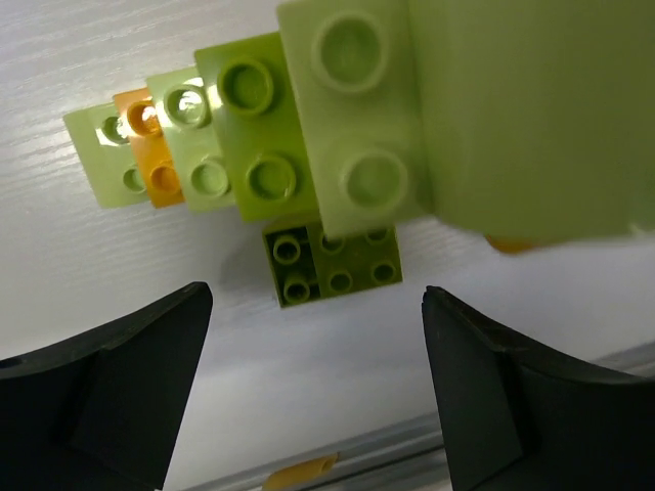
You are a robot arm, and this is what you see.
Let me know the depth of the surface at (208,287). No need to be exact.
Roughly 15 centimeters

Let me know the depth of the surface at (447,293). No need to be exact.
Roughly 13 centimeters

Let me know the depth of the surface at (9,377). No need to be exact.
Roughly 6 centimeters

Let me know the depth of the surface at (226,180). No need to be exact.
Roughly 9 centimeters

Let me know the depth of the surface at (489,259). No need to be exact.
Roughly 17 centimeters

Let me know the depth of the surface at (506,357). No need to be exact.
Roughly 8 centimeters

